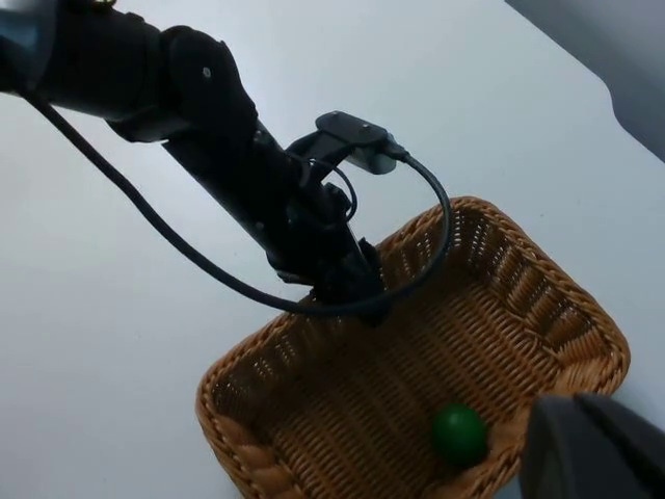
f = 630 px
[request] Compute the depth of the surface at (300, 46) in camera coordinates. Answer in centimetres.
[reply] 68.9 cm
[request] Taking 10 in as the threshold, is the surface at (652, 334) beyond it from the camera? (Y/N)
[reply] Y
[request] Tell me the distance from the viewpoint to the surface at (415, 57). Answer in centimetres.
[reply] 67.7 cm
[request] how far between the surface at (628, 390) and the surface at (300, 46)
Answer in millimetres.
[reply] 468 mm
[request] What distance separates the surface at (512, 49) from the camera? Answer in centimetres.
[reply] 67.7 cm
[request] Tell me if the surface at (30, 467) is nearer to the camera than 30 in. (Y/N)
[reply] Y
